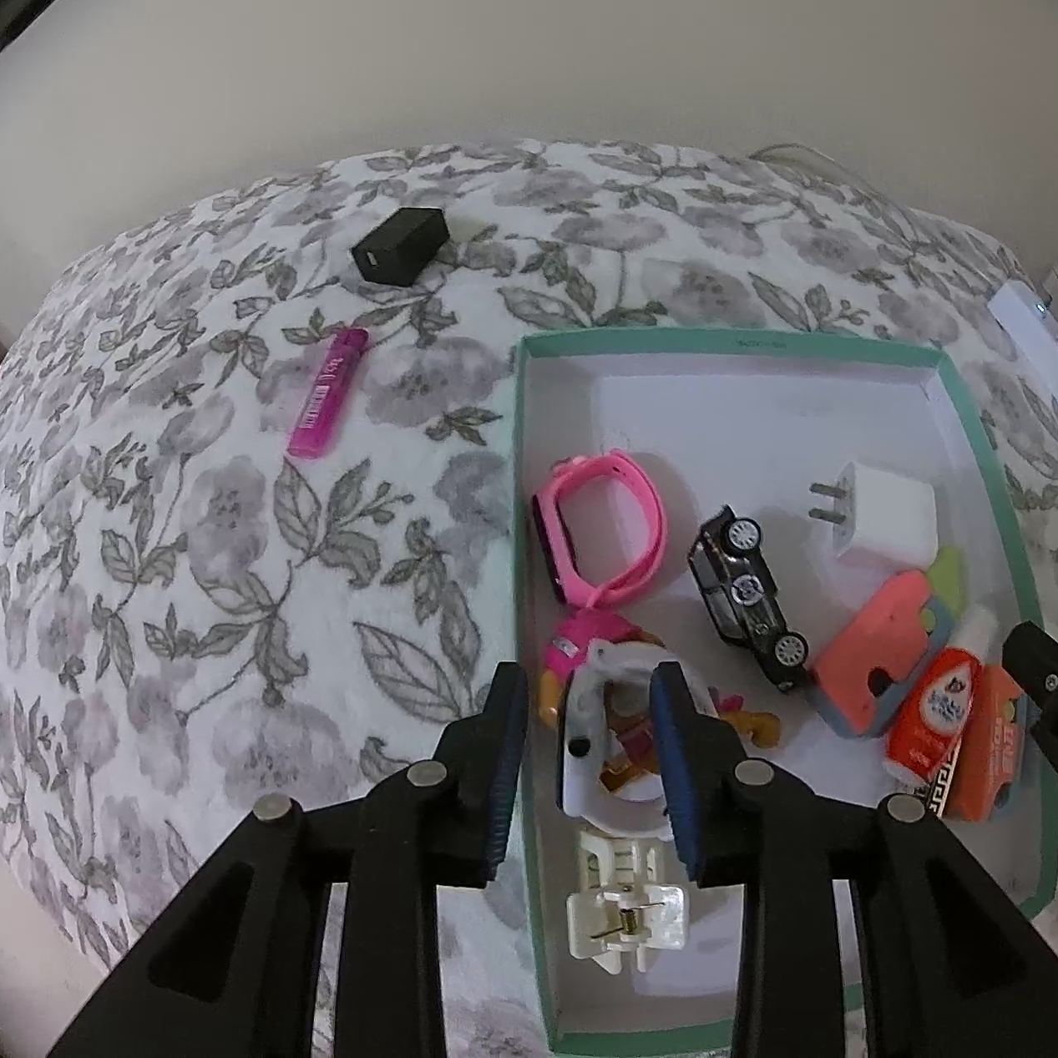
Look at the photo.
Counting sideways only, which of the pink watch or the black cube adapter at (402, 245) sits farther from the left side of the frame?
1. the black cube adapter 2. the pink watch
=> 2
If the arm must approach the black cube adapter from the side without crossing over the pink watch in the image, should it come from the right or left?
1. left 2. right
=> 1
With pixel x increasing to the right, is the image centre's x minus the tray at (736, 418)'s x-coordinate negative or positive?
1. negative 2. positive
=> 1
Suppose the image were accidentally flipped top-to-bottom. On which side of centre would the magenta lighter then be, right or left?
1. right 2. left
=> 2
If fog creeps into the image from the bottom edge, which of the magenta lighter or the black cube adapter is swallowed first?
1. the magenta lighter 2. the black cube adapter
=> 1
